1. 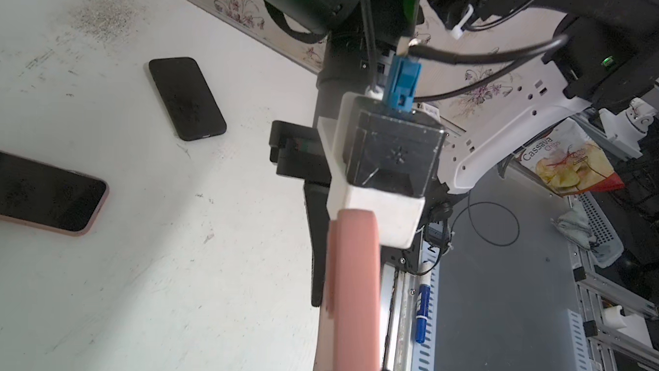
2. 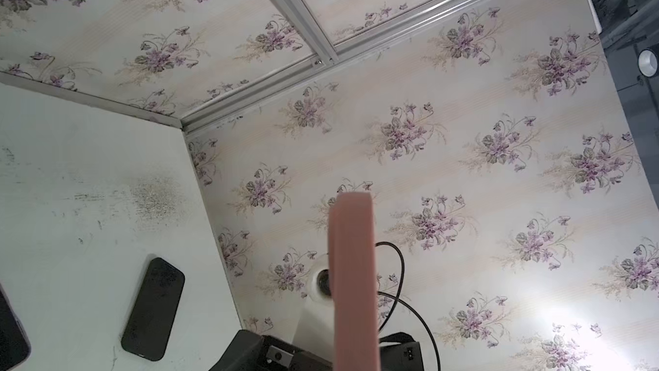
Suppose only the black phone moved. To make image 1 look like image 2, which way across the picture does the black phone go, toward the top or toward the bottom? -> toward the bottom
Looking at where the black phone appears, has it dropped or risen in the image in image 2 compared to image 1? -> dropped
